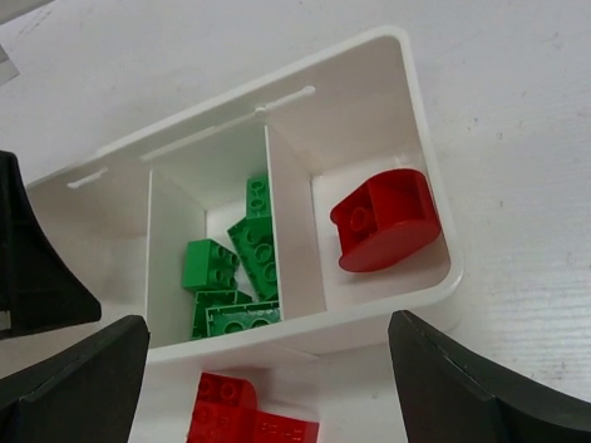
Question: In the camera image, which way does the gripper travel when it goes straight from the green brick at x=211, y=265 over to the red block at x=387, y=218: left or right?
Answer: right

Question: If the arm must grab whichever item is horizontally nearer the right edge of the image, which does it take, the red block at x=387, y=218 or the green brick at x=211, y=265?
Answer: the red block

